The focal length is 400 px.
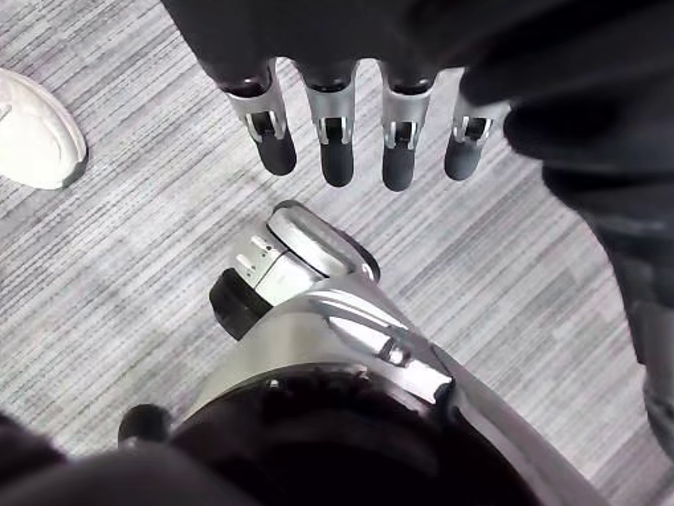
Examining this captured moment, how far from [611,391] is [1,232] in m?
0.970

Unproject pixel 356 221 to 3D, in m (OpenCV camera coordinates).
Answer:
(0.033, -0.047, 0.621)

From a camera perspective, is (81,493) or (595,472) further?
(595,472)

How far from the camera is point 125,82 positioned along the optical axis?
582 mm

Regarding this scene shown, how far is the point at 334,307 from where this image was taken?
0.248 meters

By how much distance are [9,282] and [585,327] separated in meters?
0.868

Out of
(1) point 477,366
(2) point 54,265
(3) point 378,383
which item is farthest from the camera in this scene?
(1) point 477,366

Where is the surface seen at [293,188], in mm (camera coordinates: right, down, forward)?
(-61, -93, 610)

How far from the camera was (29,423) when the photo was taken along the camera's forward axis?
58.1cm

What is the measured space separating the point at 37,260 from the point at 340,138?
572 mm

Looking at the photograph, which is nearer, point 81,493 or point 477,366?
point 81,493

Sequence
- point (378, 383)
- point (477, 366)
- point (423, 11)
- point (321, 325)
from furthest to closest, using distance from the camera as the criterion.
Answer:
point (477, 366), point (321, 325), point (378, 383), point (423, 11)

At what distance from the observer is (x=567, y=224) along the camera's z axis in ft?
2.144

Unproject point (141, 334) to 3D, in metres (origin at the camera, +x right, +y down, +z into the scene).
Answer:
(-0.269, 0.115, 0.593)

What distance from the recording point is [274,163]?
6.29 inches

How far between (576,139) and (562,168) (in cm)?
1.0

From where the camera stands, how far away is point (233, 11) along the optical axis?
80 millimetres

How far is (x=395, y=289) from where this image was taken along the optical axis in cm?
63.0

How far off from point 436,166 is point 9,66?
57.2cm

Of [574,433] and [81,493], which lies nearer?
[81,493]

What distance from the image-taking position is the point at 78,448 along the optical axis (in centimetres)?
58.9

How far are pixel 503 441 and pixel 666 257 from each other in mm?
96

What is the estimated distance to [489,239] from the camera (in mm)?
642
